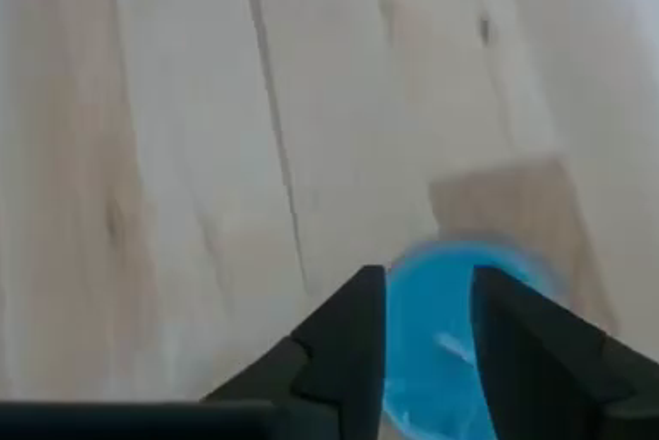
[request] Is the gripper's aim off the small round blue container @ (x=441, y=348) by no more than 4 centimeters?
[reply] yes
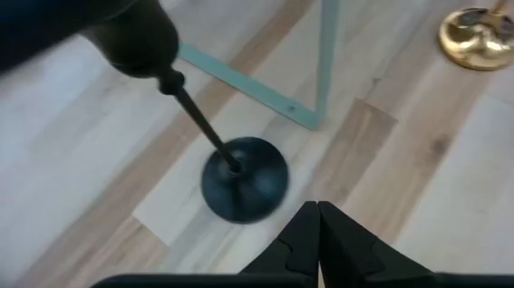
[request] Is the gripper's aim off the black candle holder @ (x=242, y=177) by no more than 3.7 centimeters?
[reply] no
